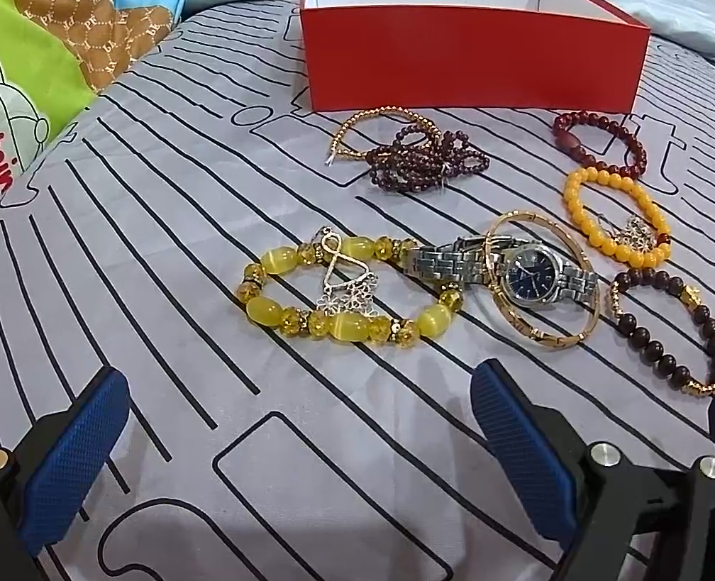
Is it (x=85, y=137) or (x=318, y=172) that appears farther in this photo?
(x=85, y=137)

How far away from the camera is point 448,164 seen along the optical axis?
0.200 meters

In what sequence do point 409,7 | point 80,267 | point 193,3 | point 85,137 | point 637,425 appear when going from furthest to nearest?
point 193,3, point 85,137, point 409,7, point 80,267, point 637,425

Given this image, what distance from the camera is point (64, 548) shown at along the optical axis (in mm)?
97

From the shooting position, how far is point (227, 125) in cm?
23.8

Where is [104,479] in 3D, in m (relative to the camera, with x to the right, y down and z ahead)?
(-0.079, 0.065, 0.115)

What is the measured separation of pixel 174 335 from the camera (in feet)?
0.501

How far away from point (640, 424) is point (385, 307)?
0.106 m

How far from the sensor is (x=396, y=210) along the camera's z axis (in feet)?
0.631

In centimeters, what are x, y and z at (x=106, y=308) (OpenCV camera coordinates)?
(-10.2, 1.0, 15.8)

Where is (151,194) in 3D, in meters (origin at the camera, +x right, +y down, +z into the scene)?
(-0.104, -0.048, 0.200)

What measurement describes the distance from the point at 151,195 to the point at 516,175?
0.187 meters

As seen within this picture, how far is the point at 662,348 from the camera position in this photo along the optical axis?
0.449 ft

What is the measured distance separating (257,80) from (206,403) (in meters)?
0.238

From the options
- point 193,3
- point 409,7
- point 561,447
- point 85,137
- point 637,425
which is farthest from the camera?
point 193,3

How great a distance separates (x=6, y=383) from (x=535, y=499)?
0.603 feet

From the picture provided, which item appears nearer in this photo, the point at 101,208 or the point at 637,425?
the point at 637,425

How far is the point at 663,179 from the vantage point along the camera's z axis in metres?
0.205

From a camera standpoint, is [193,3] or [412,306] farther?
[193,3]

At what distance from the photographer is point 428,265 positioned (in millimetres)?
160

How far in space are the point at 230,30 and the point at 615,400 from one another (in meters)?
0.427

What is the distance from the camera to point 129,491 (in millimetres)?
114

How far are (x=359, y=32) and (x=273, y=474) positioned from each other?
211 millimetres
